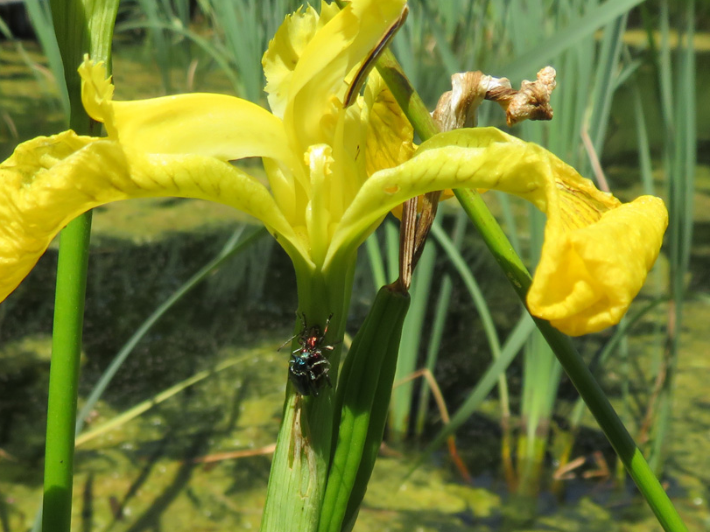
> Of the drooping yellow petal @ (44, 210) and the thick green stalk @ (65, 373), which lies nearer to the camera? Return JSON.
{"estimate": "drooping yellow petal"}
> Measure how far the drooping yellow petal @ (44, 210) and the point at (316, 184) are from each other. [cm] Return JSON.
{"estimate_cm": 3.7}
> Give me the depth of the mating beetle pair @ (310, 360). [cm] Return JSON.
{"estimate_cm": 14.4}
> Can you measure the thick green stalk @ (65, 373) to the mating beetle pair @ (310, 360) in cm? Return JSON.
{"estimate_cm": 3.2}
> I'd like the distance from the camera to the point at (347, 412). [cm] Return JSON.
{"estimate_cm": 14.8}
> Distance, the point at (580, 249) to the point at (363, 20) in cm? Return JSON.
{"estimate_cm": 4.2}
